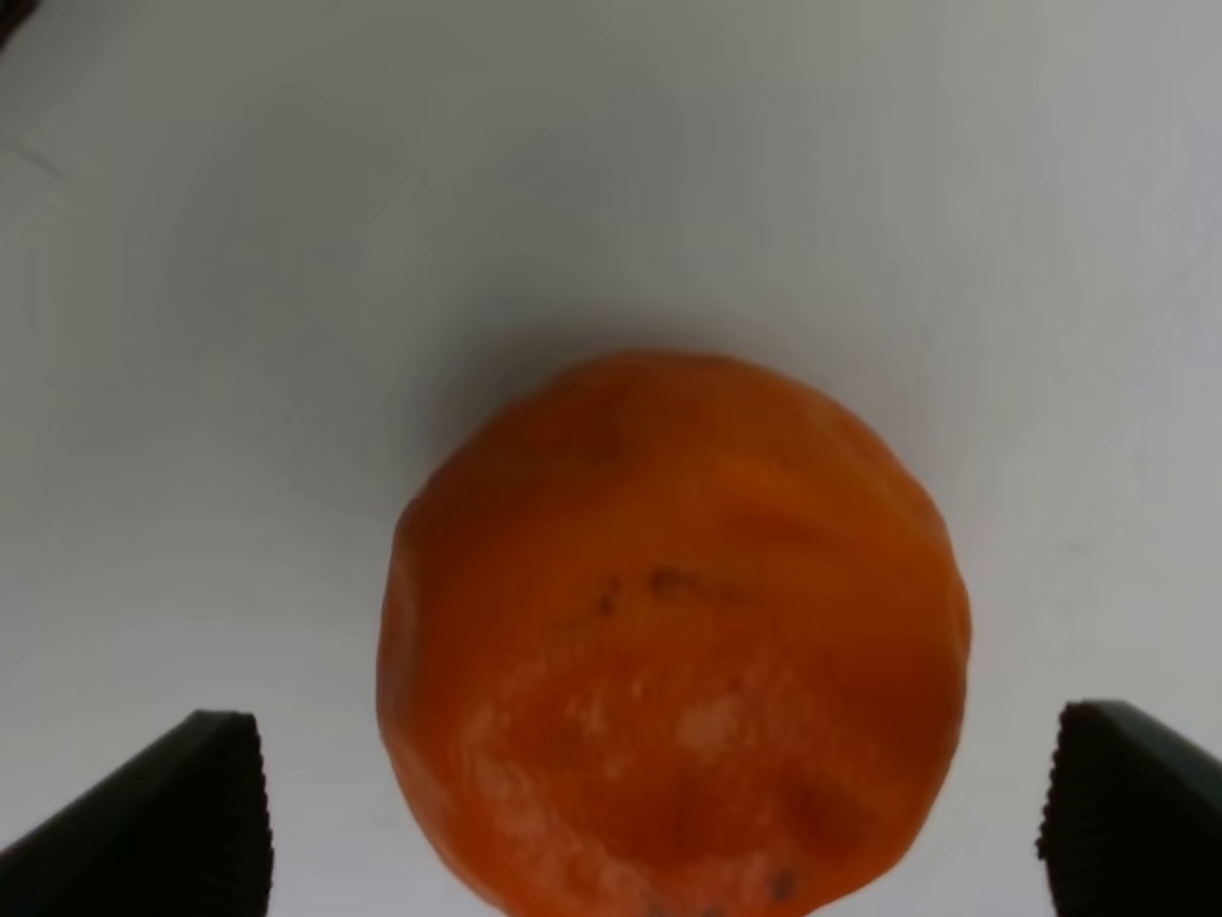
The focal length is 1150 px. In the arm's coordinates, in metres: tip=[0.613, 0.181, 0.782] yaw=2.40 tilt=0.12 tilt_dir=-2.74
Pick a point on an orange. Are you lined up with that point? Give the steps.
Orange: pixel (676, 629)
Going straight down, the gripper lands at: (651, 741)
Error right in the image ≈ 0.003 m
Error up in the image ≈ 0.013 m
Image right, in the arm's axes = (cos(yaw), sin(yaw)) = (cos(2.40), sin(2.40)) = (-0.737, 0.675)
Image up, in the arm's axes = (-sin(yaw), cos(yaw)) = (-0.675, -0.737)
Move = error right × image right + error up × image up = 0.003 × (-0.737, 0.675) + 0.013 × (-0.675, -0.737) = (-0.011, -0.008) m
Goal = tip + move = (0.613, 0.181) + (-0.011, -0.008) = (0.602, 0.173) m
Length of the move = √((-0.011)² + (-0.008)²) = 0.014 m
Lined up (within 0.02 m)? 0.014 < 0.02, so yes
